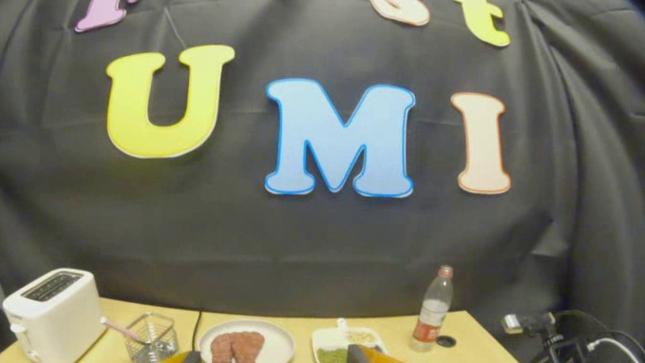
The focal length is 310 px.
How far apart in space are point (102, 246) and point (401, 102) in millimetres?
911

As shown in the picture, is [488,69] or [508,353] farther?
[488,69]

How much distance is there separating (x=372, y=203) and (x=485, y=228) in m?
0.373

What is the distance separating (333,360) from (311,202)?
413 millimetres

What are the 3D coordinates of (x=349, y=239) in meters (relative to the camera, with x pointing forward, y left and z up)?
(0.739, -0.068, -0.162)

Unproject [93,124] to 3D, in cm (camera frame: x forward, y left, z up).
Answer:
(63.0, 59.2, 19.7)

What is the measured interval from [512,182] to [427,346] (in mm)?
576

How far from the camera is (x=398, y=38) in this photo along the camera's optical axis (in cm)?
75.7

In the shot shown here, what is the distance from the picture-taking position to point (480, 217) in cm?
78.6

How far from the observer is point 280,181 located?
28.01 inches

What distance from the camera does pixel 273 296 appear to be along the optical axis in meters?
0.730

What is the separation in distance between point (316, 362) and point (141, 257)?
21.22 inches

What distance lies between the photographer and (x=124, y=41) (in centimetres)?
65.1

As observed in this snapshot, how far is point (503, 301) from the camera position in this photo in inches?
33.07

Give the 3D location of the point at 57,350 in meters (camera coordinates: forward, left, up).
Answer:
(0.312, 0.481, -0.345)

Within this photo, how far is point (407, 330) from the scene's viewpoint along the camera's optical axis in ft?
2.276

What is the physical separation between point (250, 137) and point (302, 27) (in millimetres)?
376

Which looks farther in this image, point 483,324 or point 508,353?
point 483,324

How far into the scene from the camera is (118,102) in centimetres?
64.2

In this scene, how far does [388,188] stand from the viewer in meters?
0.745
